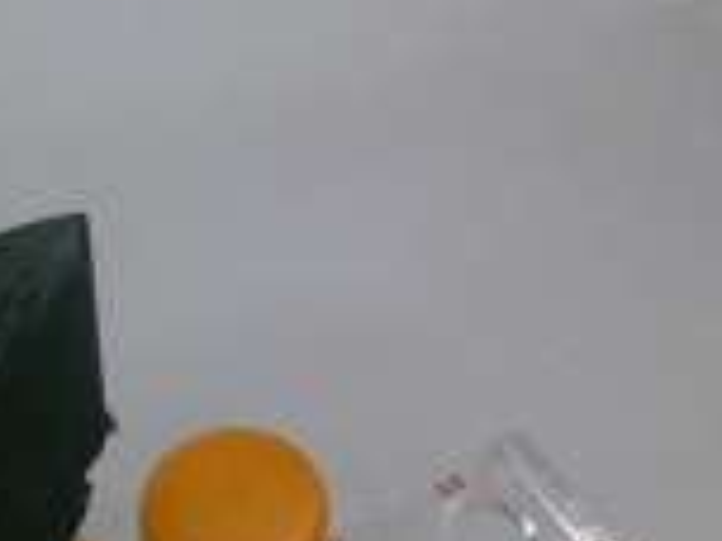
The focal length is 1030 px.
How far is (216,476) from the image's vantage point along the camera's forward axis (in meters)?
0.116

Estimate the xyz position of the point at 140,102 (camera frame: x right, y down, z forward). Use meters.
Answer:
(-0.077, -0.059, 0.359)

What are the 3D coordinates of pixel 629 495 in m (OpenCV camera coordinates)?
(0.069, 0.058, 0.264)

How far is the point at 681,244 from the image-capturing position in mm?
332

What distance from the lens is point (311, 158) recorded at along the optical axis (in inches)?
13.60

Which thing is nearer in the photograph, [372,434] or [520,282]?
[372,434]

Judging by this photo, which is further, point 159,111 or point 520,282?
point 159,111

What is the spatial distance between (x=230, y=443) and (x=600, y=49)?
0.327 m

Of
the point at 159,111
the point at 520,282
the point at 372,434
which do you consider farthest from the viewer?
the point at 159,111

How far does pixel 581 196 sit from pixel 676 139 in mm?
53

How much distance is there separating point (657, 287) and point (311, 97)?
138 millimetres

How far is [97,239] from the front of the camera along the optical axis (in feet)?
1.020

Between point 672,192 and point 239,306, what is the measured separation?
0.155 m

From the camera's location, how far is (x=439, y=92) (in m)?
0.378

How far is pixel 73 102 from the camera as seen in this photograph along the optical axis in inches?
13.99

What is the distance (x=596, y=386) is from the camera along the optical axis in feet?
0.945

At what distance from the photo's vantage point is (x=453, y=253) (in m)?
0.320

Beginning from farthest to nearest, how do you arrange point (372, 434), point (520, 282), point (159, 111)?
1. point (159, 111)
2. point (520, 282)
3. point (372, 434)

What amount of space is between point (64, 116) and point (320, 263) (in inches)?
4.26

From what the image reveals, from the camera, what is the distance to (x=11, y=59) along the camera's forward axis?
36.9 centimetres

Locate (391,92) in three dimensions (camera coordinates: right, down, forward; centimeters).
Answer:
(1.1, -6.5, 37.5)

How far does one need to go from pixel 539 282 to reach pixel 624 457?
0.212 feet
